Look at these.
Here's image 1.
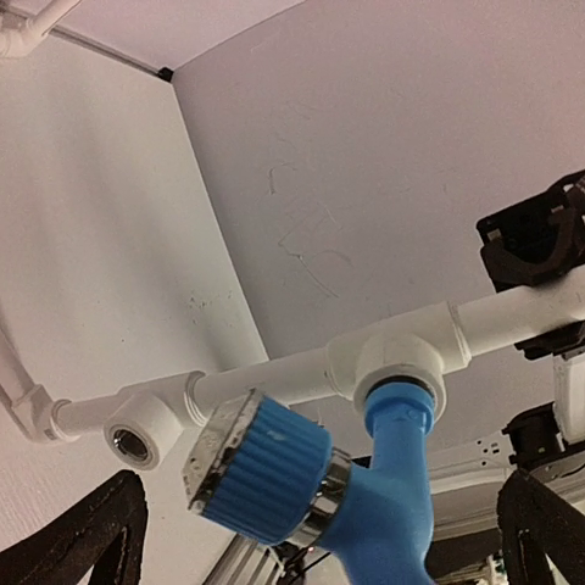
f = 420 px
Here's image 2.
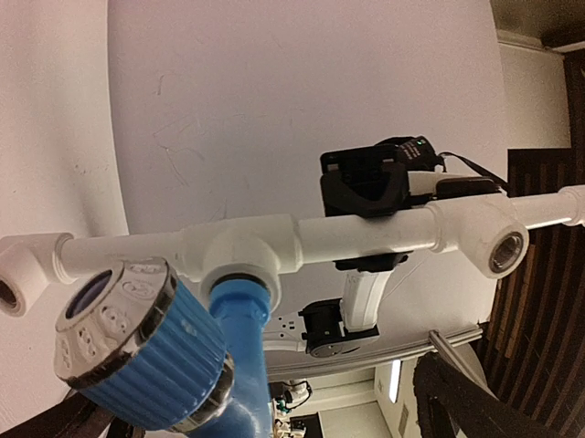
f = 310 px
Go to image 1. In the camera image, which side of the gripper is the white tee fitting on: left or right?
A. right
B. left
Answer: A. right
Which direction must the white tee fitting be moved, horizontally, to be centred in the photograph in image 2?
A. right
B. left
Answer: A. right
